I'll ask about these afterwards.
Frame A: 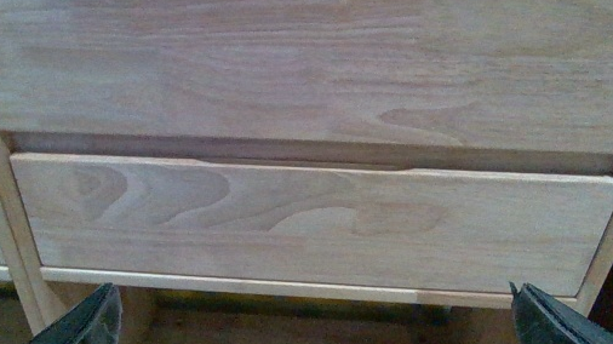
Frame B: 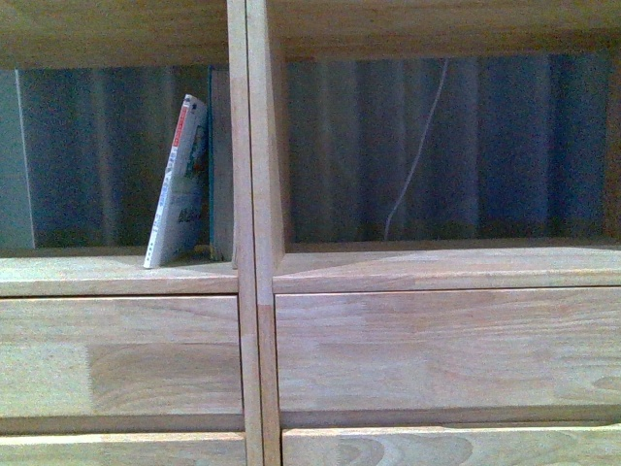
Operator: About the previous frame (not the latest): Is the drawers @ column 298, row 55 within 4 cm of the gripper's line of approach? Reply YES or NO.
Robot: YES
